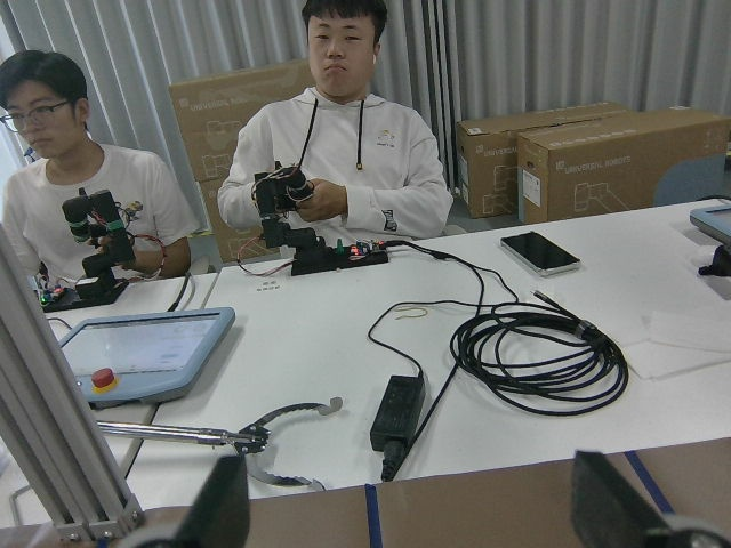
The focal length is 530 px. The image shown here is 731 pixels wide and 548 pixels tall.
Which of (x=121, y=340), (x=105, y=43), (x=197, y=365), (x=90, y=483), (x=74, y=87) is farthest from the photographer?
(x=105, y=43)

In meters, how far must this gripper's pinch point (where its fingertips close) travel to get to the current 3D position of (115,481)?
0.392

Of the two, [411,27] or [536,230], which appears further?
[411,27]

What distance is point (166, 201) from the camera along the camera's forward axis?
1.380 meters

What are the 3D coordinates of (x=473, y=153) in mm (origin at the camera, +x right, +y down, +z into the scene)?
(575, -657, 2895)

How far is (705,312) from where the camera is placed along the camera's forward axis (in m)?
0.765

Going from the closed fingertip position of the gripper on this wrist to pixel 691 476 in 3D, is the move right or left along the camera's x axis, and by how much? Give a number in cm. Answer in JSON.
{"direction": "right", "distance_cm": 26.2}

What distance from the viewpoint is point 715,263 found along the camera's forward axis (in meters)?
0.843

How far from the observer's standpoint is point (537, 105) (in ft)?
10.496

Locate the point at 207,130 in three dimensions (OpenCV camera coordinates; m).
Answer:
(-0.807, -0.721, 2.669)

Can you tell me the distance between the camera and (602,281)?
0.879m

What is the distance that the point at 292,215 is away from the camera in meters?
1.210

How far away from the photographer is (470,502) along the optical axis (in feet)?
1.492

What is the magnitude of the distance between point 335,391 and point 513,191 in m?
2.470

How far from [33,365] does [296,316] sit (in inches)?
21.57

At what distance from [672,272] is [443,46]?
248.7 centimetres

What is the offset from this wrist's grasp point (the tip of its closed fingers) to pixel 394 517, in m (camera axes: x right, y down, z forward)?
(0.011, 0.149, 0.291)

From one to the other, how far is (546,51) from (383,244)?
8.303 ft

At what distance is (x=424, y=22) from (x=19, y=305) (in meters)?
3.002

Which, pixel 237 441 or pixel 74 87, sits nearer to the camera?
pixel 237 441

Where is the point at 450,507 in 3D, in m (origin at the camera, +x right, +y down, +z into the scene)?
(0.070, 0.199, 0.453)

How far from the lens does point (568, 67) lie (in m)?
3.111

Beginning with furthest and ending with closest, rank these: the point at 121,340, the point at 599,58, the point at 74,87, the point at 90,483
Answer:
the point at 599,58
the point at 74,87
the point at 121,340
the point at 90,483

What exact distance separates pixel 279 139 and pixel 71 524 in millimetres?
1069

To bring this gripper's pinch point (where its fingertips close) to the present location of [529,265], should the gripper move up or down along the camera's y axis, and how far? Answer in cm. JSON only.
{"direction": "up", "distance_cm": 7.3}

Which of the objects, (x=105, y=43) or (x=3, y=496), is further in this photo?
(x=105, y=43)

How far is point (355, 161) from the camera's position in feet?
4.367
